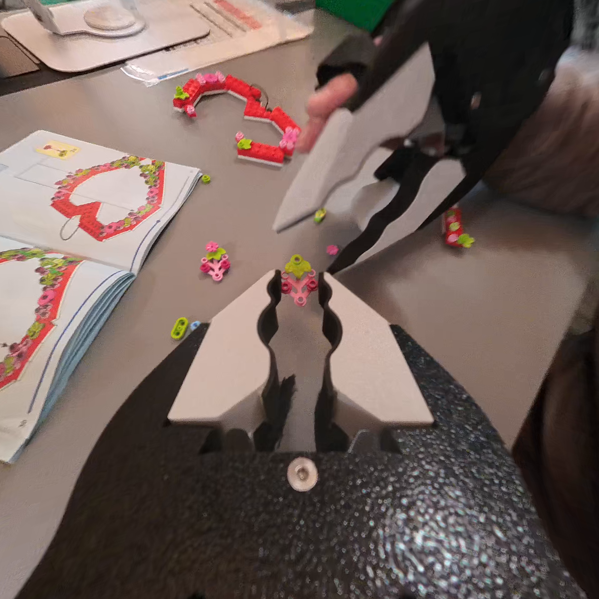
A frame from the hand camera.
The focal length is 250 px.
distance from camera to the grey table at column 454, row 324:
21.0 cm.
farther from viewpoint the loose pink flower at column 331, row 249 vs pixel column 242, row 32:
Pixel column 242, row 32.
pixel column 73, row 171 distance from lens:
23.1 cm.
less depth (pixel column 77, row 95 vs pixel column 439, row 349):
Pixel column 439, row 349.
